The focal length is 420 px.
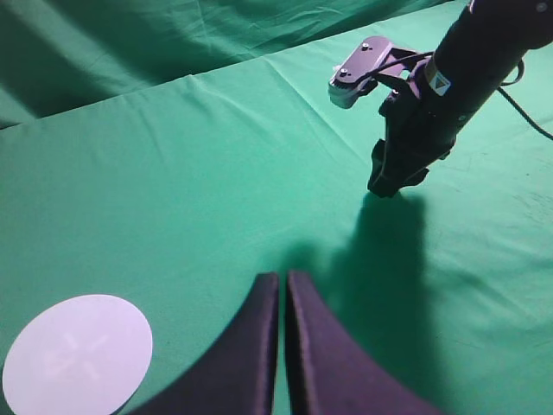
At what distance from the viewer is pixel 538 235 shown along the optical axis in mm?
435

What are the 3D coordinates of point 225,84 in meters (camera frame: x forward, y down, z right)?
(0.677, -0.173, -0.081)

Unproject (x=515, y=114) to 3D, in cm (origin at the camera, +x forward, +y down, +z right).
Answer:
(57.7, -10.5, 32.1)

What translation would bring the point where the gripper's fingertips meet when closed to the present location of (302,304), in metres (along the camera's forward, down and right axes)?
(-0.024, -0.006, 0.004)

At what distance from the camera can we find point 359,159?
534 mm

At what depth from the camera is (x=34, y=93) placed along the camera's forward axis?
630 millimetres

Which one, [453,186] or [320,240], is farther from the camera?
[453,186]

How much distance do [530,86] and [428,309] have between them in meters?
0.422

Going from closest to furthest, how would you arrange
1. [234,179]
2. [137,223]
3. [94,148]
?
[137,223] < [234,179] < [94,148]

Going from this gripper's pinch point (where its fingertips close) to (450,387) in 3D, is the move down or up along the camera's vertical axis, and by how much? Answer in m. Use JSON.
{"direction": "down", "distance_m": 0.122}

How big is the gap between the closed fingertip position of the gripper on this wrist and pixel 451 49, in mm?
260

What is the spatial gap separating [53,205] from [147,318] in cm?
20.8

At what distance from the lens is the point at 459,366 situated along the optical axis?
351mm

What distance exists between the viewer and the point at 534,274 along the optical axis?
40.5 centimetres

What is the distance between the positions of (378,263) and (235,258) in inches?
5.72

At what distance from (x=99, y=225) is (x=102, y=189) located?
0.059 metres

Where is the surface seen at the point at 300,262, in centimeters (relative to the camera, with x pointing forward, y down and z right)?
(43.0, 7.0, 2.4)

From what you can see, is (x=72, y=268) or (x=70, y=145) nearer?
(x=72, y=268)

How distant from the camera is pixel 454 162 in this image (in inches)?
20.39

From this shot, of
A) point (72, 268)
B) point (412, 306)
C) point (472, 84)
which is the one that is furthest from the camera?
point (72, 268)

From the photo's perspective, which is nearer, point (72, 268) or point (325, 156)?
point (72, 268)

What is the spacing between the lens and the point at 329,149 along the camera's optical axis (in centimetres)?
55.1

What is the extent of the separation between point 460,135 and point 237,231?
0.317 metres

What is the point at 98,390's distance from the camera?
0.348 m

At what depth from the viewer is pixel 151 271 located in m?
0.434

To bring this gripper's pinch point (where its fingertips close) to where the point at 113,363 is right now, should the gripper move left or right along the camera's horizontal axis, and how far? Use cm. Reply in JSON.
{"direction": "left", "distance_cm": 14.0}

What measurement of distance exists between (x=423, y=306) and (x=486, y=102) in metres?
0.351
